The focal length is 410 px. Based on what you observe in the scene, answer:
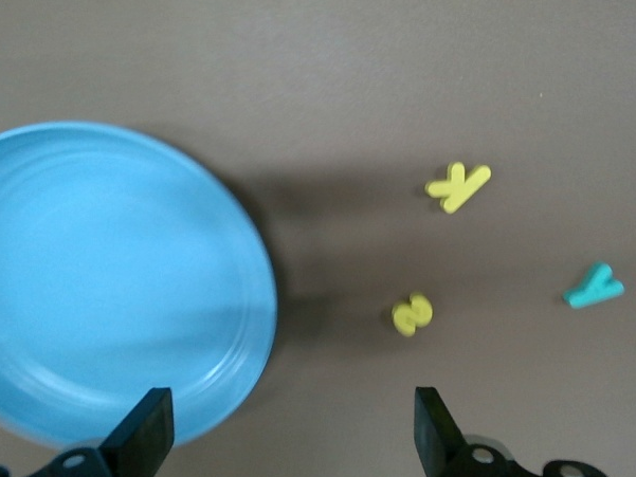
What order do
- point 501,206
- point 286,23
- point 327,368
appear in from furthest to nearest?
point 327,368 → point 501,206 → point 286,23

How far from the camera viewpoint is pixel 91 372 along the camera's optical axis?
25.5 cm

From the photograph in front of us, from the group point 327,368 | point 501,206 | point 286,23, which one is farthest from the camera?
point 327,368

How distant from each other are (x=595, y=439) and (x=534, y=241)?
6.48 inches

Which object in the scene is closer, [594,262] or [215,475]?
[594,262]

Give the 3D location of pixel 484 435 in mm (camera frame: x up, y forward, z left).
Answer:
(-140, 288, -118)

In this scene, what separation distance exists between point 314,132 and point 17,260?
0.606 ft

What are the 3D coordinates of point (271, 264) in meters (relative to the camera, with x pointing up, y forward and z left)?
(-0.016, 0.248, 0.028)

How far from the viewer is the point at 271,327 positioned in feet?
0.757

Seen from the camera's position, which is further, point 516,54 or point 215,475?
point 215,475

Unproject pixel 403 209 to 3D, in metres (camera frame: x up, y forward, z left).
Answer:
(0.017, 0.243, -0.051)

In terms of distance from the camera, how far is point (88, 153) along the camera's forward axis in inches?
8.44

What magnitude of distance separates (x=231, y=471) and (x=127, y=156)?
0.224 meters

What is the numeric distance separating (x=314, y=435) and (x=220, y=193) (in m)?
0.181

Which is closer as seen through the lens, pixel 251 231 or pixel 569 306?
pixel 251 231

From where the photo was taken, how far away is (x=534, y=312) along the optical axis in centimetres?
26.4

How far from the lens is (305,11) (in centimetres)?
21.3

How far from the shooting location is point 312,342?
263mm

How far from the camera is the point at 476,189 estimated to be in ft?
0.792

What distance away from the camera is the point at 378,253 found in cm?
24.9

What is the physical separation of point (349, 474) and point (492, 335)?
0.142 metres

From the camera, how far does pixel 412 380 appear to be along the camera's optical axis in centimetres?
27.4

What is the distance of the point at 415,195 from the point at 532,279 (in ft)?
0.316
